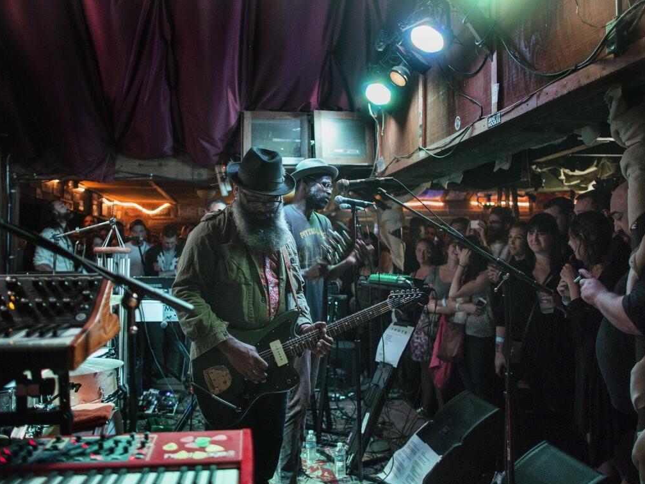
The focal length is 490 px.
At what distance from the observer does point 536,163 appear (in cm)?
466

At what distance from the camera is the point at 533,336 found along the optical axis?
3.50 metres

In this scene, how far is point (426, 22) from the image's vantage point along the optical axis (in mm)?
3777

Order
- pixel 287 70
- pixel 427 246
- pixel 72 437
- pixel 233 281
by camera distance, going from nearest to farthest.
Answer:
1. pixel 72 437
2. pixel 233 281
3. pixel 427 246
4. pixel 287 70

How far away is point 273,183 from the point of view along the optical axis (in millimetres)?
2951

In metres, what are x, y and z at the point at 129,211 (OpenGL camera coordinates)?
(-4.46, 0.70, -11.56)

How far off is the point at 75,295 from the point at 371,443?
3.59 metres

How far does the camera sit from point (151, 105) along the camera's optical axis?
6.24 m

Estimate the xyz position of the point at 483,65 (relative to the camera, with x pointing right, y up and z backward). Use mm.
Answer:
(1109, 1214, -3328)

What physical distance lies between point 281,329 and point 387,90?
3243 mm

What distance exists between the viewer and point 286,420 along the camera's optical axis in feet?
10.9

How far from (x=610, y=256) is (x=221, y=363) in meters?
2.45

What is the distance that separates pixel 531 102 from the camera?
2.64 m

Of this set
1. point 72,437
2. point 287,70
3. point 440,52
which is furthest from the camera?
point 287,70

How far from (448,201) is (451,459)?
15.6 ft

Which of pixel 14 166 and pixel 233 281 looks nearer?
pixel 233 281

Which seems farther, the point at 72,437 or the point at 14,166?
the point at 14,166

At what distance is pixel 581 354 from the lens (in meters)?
3.04

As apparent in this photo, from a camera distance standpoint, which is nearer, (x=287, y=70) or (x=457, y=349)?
(x=457, y=349)

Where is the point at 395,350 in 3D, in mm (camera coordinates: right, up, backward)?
(627, -933, -4169)

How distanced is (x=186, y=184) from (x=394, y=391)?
14.9 feet

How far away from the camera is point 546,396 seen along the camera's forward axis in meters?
3.45

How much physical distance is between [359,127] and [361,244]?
12.0 ft
